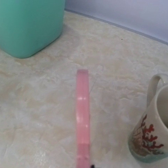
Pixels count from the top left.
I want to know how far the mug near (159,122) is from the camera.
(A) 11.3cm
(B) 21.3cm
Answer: (B) 21.3cm
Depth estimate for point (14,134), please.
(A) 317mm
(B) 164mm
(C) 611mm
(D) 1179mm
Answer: (A) 317mm
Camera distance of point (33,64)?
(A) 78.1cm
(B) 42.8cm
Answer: (B) 42.8cm
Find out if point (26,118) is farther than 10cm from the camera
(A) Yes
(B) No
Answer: (A) Yes
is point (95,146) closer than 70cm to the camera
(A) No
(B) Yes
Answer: (B) Yes
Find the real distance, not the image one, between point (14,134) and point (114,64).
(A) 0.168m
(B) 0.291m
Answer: (B) 0.291m
